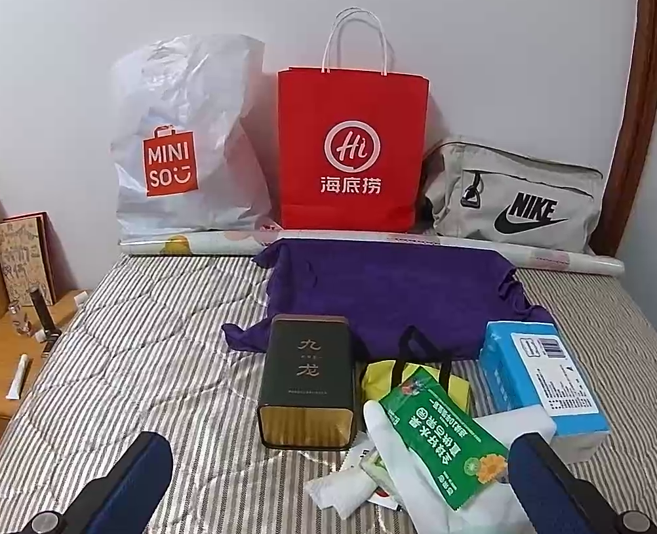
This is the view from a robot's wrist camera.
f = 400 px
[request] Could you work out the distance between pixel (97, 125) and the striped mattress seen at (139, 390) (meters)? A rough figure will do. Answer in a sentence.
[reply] The segment joining pixel (97, 125) and the striped mattress seen at (139, 390) has a length of 0.56 meters.
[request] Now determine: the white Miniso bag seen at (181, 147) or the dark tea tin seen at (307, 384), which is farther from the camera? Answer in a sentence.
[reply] Of the pair the white Miniso bag seen at (181, 147) and the dark tea tin seen at (307, 384), the one farther out is the white Miniso bag.
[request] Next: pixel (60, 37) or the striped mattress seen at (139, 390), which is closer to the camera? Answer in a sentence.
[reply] Measured from the camera, the closer of pixel (60, 37) and the striped mattress seen at (139, 390) is the striped mattress seen at (139, 390).
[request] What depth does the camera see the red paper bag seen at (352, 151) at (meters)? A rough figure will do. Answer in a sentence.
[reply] The red paper bag seen at (352, 151) lies at roughly 0.61 meters from the camera.
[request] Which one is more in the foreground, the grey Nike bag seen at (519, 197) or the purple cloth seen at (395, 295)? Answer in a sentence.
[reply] Of the purple cloth seen at (395, 295) and the grey Nike bag seen at (519, 197), the one nearer the lens is the purple cloth.
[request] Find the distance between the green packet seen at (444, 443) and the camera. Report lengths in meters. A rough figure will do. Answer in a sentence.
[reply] By my estimate, the green packet seen at (444, 443) is 0.26 meters from the camera.
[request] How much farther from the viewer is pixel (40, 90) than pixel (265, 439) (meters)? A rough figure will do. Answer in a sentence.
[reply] Subtracting the depth of pixel (265, 439) from that of pixel (40, 90) gives 0.29 meters.
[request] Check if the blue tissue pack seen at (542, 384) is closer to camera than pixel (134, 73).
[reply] yes
